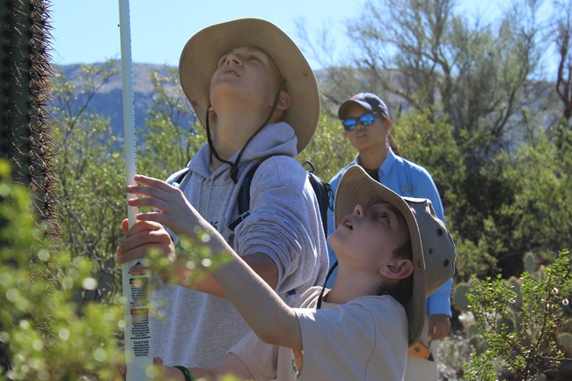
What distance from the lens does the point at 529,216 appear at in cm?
1146

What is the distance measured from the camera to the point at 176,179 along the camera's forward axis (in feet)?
9.87

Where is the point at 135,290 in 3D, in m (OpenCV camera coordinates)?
(-0.31, 0.21, 1.73)

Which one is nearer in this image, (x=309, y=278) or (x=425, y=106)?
(x=309, y=278)

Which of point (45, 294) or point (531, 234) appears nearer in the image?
point (45, 294)

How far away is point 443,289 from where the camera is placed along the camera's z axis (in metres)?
4.53

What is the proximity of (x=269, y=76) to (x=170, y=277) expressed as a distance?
1932 millimetres

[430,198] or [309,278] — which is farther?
[430,198]

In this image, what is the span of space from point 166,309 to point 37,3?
114 centimetres

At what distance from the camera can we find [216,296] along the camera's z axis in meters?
2.31

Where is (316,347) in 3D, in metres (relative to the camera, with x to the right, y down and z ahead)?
(0.07, 0.36, 1.93)

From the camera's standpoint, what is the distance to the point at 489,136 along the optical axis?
16.5 m

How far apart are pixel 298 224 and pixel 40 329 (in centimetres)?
83

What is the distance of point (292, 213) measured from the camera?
2.46 metres

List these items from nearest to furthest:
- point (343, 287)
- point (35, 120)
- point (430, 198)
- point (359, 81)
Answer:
point (343, 287) → point (35, 120) → point (430, 198) → point (359, 81)

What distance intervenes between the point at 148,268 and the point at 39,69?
4.91 feet

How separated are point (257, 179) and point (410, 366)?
2.19m

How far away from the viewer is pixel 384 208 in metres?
2.44

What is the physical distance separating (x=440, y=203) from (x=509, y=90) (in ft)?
51.8

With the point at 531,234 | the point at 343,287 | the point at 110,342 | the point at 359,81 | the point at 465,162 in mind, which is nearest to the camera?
the point at 110,342

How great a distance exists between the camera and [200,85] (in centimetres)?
334

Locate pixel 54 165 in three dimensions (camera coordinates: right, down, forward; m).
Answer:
(-0.82, -0.09, 2.96)

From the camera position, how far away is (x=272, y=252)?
7.58 feet
